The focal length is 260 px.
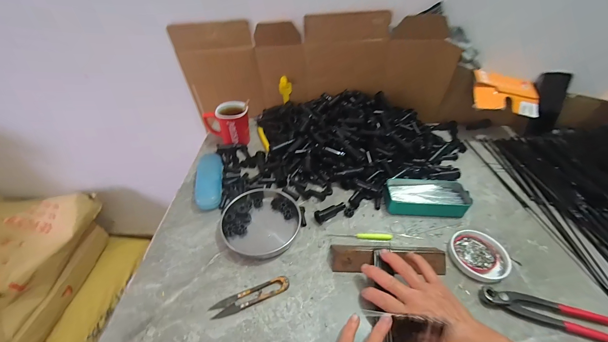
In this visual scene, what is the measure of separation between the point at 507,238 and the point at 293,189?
41.3cm

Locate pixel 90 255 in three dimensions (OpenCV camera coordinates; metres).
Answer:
(-0.843, 0.336, 1.037)

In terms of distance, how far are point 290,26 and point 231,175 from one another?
0.369 m

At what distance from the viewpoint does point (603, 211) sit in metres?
0.500

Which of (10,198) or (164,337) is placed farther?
(10,198)

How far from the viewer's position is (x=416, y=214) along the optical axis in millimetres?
519

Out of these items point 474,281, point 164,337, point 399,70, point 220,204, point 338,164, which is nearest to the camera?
point 164,337

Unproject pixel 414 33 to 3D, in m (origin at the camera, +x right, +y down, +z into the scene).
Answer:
(0.252, -0.312, 0.596)

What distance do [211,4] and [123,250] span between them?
1.188 metres

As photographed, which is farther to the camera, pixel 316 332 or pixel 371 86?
pixel 371 86

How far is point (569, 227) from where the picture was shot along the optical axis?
505 millimetres

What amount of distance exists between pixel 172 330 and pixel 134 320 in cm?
5.9

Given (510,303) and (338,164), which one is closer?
(510,303)

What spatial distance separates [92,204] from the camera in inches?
38.92

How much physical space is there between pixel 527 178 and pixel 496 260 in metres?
0.280

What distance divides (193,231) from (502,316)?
516 mm

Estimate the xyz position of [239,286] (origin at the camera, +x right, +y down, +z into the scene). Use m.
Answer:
(-0.099, 0.179, 0.407)

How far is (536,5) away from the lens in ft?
2.498

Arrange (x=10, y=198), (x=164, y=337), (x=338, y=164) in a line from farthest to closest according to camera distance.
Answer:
(x=10, y=198) > (x=338, y=164) > (x=164, y=337)

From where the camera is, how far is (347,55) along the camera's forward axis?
0.660m

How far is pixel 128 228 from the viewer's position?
127.5 cm

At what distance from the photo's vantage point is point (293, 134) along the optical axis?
2.125ft

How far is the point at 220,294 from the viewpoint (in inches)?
15.73
